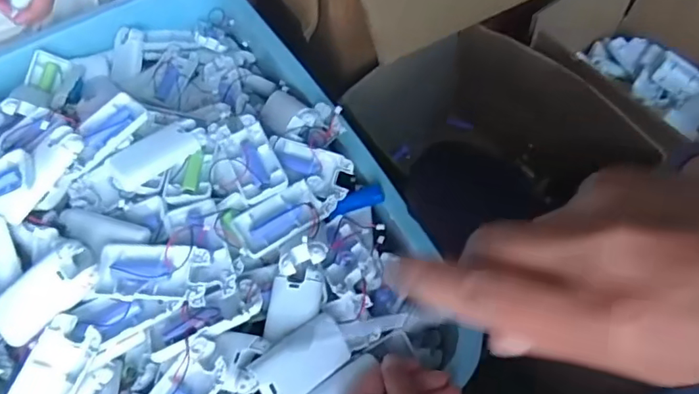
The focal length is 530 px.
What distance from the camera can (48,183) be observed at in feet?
1.605

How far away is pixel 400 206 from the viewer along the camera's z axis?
51.6 centimetres

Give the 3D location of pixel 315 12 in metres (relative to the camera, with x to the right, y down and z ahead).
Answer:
(-0.042, -0.235, 0.657)

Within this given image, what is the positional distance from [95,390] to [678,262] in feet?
1.453

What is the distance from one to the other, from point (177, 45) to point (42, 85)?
170mm

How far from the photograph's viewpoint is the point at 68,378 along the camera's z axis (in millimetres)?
418

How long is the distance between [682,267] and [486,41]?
705mm

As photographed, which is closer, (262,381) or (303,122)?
(262,381)

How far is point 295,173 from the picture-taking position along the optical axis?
20.36 inches

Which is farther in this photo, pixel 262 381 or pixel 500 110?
pixel 500 110

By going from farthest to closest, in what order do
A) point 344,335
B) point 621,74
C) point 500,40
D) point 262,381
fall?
point 621,74 > point 500,40 > point 344,335 > point 262,381

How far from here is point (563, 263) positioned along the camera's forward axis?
163 millimetres

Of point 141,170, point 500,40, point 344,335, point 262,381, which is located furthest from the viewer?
point 500,40

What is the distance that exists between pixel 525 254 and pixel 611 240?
27 mm

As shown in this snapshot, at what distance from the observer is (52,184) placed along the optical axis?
48.3 cm

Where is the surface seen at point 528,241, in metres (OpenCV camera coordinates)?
(0.058, 0.014, 0.172)

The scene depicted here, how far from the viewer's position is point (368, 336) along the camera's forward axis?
0.464 metres

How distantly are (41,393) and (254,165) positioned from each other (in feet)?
0.814

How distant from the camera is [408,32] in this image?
2.156 ft

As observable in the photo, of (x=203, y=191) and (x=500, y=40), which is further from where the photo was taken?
(x=500, y=40)

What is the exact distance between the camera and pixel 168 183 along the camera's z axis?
505 millimetres

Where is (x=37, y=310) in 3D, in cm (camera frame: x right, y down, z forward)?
(-25.3, 9.1, 44.1)
